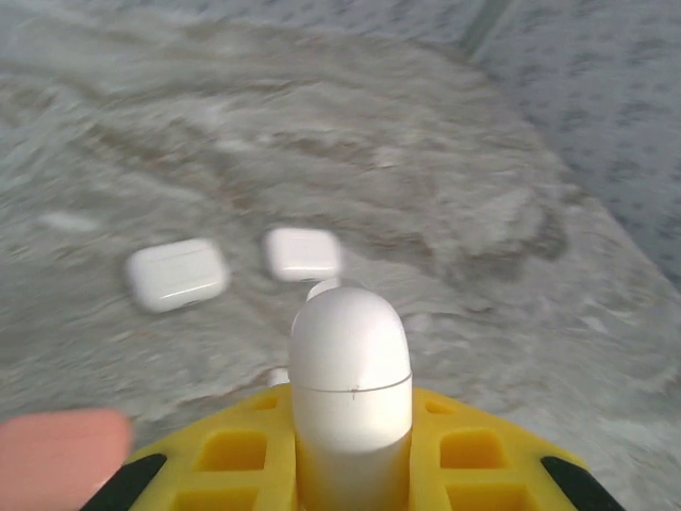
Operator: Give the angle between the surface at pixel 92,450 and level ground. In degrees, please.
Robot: 3
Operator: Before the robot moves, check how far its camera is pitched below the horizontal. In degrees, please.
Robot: 48
